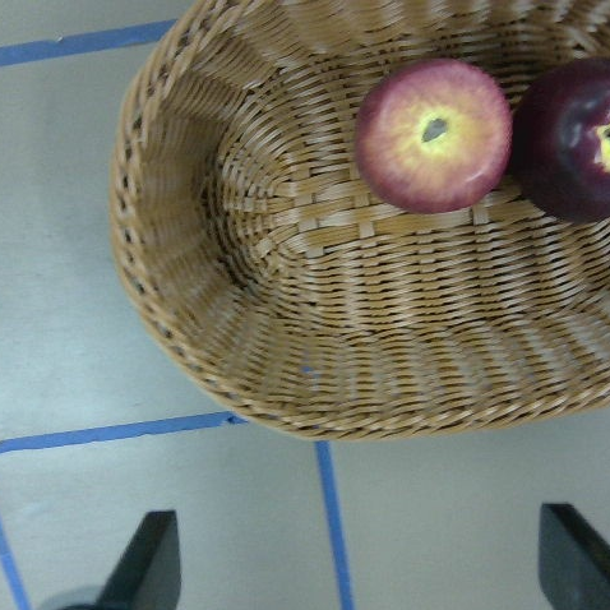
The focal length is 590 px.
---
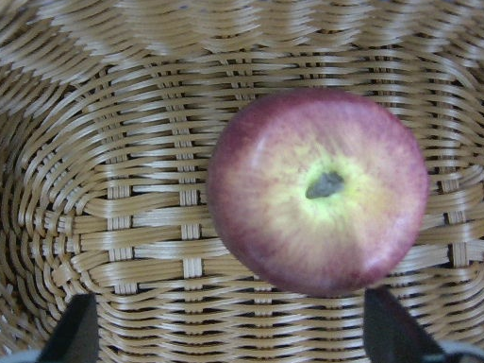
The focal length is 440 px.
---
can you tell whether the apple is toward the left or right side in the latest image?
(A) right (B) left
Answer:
A
